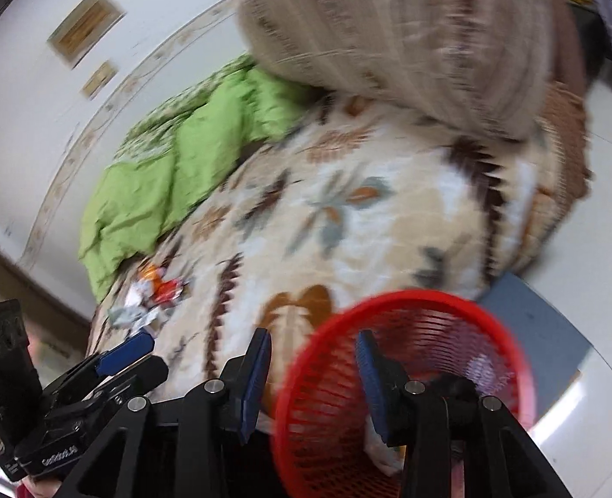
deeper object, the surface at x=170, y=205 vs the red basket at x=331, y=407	The surface at x=170, y=205
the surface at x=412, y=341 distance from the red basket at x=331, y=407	106 millimetres
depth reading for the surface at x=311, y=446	199 millimetres
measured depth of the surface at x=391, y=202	295 millimetres
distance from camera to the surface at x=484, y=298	304 millimetres
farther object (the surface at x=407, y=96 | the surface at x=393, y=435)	The surface at x=407, y=96
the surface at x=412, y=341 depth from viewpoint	231 millimetres
